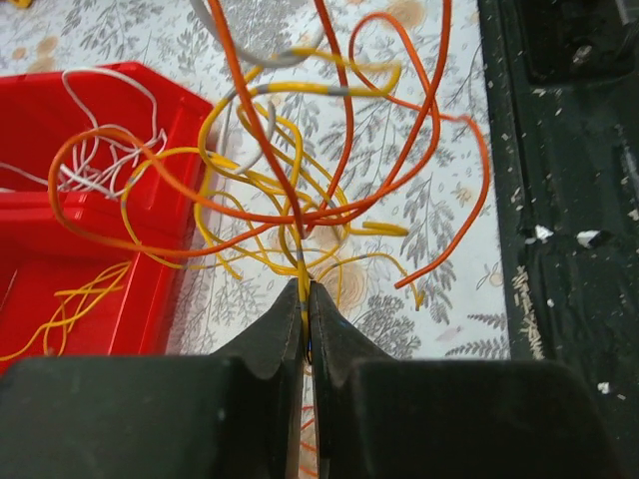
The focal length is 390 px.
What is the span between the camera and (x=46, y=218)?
244mm

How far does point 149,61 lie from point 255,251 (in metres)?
0.262

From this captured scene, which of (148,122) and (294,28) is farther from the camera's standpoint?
(294,28)

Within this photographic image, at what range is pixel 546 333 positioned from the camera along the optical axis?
0.237 m

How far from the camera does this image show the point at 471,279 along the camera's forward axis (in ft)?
0.828

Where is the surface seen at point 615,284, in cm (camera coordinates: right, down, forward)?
(18.6, 2.5, 23.6)

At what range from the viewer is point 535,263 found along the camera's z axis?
0.829 feet

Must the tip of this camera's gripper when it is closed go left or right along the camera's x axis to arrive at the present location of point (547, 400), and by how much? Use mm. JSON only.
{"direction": "right", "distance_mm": 21}

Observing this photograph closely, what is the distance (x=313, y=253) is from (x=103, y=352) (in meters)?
0.169

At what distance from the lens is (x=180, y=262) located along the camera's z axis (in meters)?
0.300

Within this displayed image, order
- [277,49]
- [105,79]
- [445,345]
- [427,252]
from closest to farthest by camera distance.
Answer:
1. [445,345]
2. [427,252]
3. [105,79]
4. [277,49]

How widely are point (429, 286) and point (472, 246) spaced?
4.0cm

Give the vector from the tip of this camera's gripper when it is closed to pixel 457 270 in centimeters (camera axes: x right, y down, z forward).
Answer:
(9.7, 0.0, 10.7)

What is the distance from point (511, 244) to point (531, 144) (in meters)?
0.081

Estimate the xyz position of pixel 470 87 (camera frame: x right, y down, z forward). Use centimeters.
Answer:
(12.7, -12.4, 30.9)

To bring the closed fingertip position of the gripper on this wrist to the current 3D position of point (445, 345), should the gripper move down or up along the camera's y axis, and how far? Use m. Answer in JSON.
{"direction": "down", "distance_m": 0.045}

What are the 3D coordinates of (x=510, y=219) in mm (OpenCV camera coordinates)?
(136, -16, 266)

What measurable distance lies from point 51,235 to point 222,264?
118mm

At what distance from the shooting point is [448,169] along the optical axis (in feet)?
0.938

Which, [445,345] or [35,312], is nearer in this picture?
[445,345]

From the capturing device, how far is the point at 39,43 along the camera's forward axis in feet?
1.521

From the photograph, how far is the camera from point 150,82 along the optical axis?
0.958 feet

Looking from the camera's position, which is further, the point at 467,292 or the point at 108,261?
the point at 108,261

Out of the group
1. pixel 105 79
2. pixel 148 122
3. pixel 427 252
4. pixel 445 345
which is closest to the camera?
pixel 445 345

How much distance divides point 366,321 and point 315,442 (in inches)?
7.85

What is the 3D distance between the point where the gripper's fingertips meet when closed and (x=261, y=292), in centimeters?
13.6

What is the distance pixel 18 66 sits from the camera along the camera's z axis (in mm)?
455
